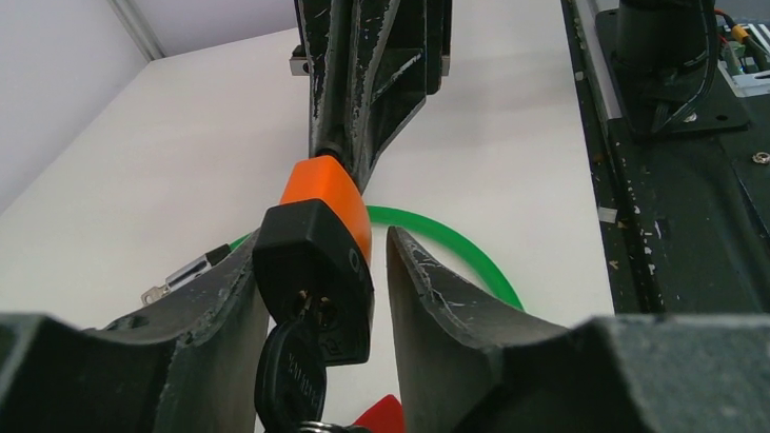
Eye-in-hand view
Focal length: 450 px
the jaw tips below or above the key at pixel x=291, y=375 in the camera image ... Above.
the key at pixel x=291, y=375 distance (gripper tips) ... 6.0 cm.
